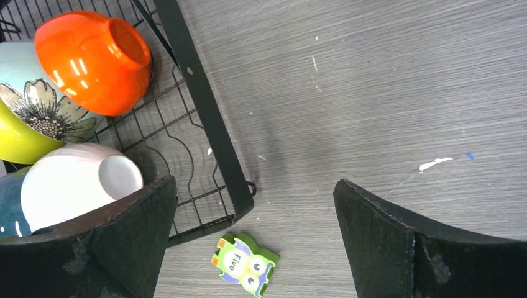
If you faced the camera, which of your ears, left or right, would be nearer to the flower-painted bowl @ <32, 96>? right
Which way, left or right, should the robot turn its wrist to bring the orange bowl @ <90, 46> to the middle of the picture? left
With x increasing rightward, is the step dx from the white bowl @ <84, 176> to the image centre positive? yes
